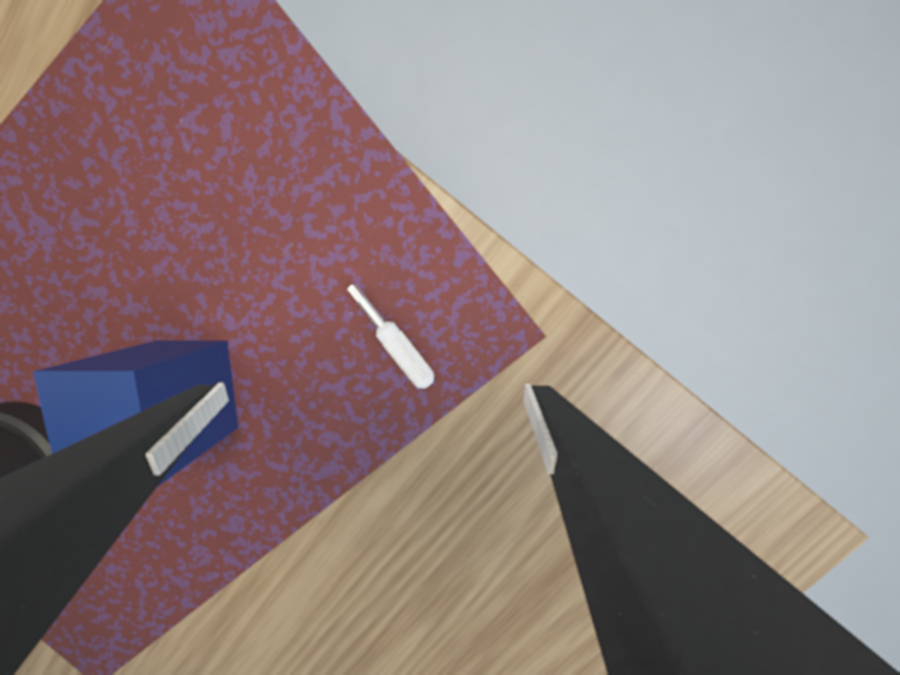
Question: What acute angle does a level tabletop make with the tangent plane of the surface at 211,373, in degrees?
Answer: 90

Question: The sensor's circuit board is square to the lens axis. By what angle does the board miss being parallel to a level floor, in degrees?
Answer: 11

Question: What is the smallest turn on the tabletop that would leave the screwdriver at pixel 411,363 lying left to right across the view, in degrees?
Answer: 53

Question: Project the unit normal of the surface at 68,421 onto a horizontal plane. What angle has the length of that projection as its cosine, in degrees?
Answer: 90

